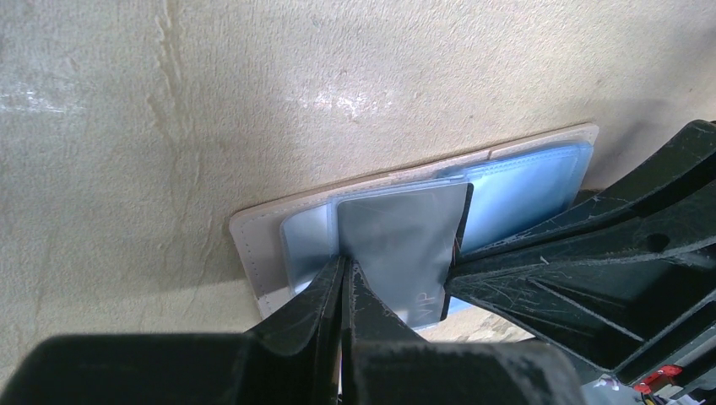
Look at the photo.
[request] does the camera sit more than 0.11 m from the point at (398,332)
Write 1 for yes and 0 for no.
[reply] 0
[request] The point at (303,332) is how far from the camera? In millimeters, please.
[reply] ~74 mm.
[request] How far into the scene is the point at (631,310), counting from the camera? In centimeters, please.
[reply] ~14.8 cm.
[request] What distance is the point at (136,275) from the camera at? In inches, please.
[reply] ~4.7 in.
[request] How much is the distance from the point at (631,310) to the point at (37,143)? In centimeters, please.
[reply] ~20.8 cm.
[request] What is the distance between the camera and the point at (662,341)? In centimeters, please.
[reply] ~14.0 cm.
